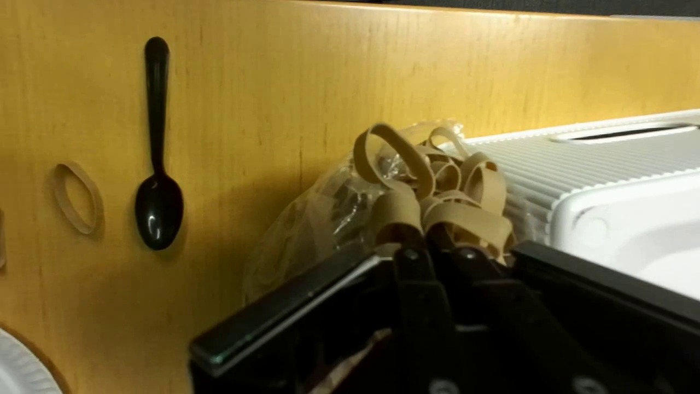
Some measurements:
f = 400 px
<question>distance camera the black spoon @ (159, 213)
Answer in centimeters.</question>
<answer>29.9</answer>
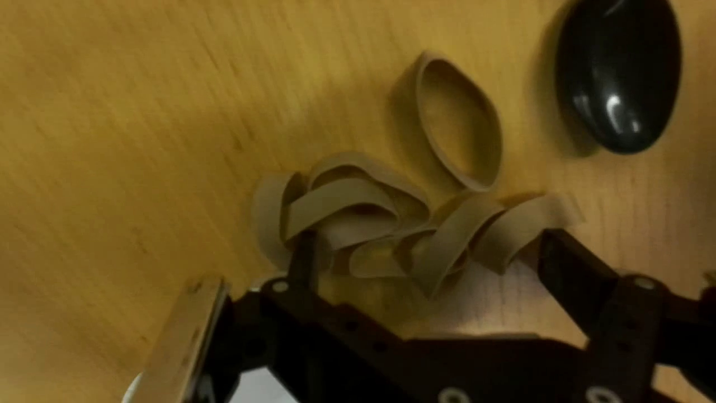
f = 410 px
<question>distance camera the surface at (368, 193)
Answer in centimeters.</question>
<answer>15.8</answer>
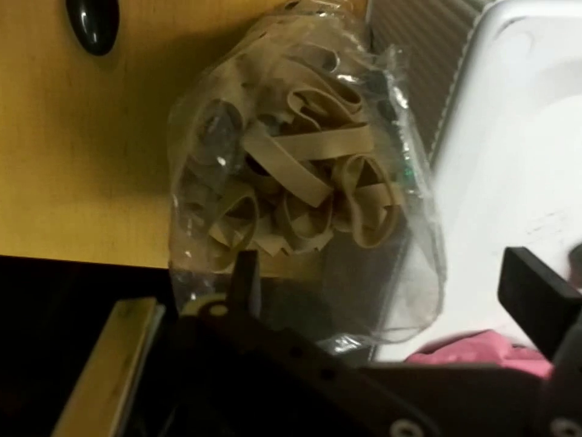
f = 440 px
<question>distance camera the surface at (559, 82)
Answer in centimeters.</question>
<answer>20.5</answer>
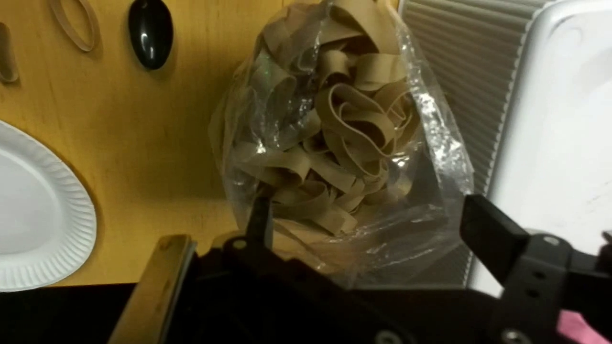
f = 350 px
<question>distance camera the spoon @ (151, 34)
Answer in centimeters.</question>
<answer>28.1</answer>
